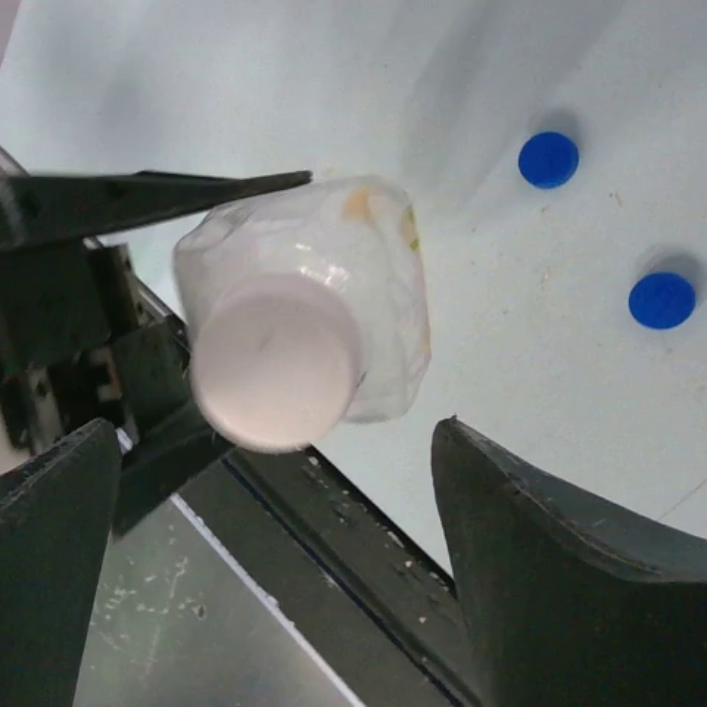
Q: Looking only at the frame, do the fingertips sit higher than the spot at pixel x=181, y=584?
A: Yes.
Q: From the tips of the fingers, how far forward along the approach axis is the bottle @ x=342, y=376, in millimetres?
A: 8 mm or so.
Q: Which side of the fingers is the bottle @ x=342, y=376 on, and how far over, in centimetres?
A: Close to 1.6 cm right.
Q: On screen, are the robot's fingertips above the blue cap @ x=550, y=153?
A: No.
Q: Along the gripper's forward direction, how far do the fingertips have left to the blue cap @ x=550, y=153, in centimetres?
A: Still 22.3 cm.
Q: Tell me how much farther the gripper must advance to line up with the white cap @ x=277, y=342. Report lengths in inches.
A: 0.5 in ahead.
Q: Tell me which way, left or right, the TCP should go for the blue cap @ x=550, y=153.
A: The blue cap @ x=550, y=153? right.
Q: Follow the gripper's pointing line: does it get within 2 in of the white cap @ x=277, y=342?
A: Yes.
